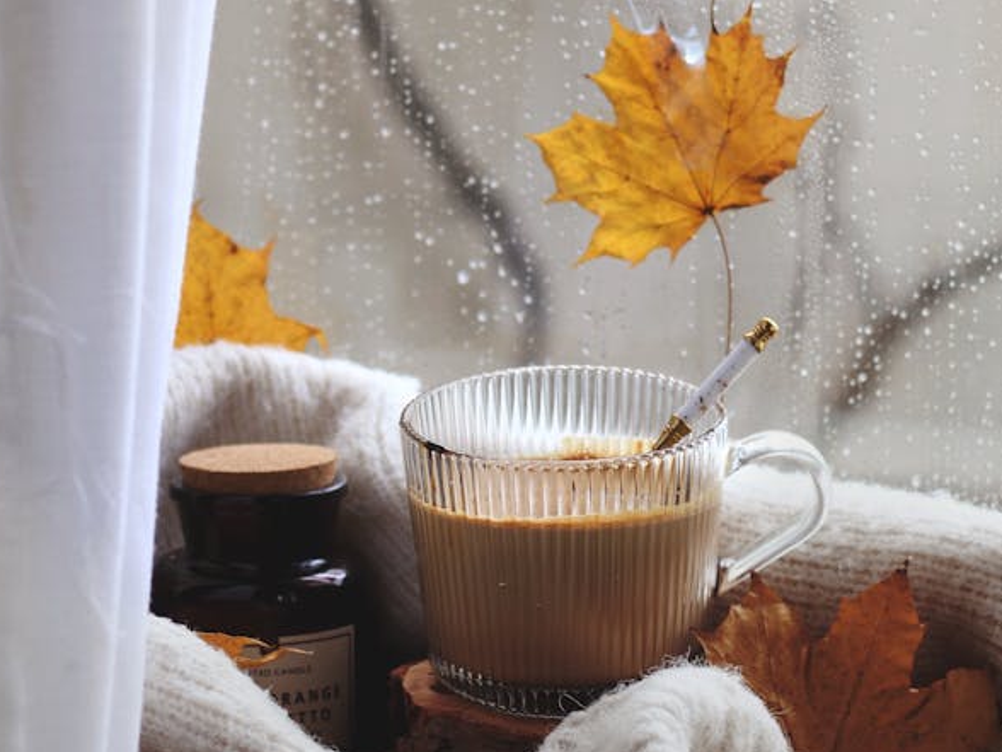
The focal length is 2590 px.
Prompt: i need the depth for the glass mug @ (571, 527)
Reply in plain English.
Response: Around 68.7 centimeters.

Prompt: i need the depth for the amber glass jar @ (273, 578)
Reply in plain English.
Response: Around 72.3 centimeters.

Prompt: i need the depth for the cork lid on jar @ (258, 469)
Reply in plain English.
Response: Around 72.3 centimeters.

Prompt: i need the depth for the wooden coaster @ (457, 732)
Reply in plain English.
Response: Around 71.0 centimeters.

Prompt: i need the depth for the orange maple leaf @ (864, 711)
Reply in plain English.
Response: Around 71.2 centimeters.

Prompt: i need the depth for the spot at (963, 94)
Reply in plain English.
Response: Around 84.6 centimeters.

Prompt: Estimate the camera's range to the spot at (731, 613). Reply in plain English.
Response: Estimated at 71.9 centimeters.

